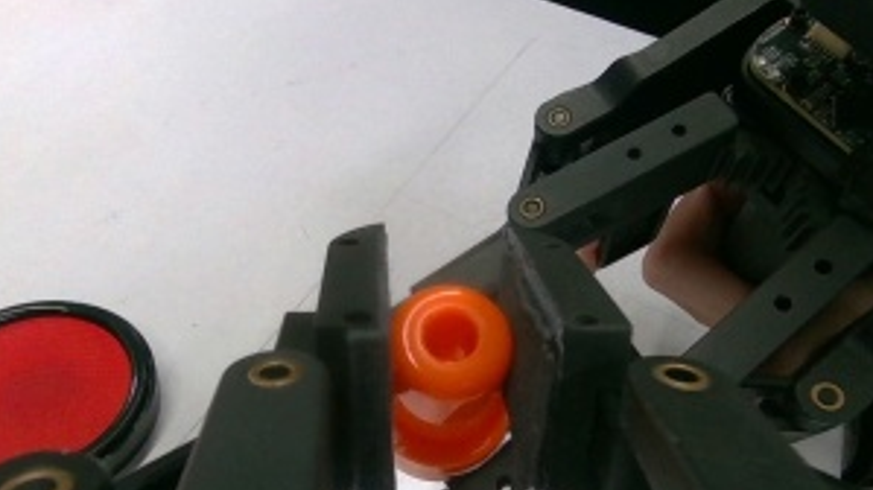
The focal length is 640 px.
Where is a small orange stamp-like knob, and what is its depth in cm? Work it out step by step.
Pixel: (448, 325)
Opposite edges: (452, 287), (452, 473)
Apparent span = 473 - 287 = 186 px
Physical span ≈ 3.1 cm
Distance = focal length × physical span / apparent span = 640 × 3.1 / 186 = 10.7 cm
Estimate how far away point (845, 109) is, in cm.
11.5
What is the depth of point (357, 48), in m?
0.36
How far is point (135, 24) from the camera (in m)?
0.34
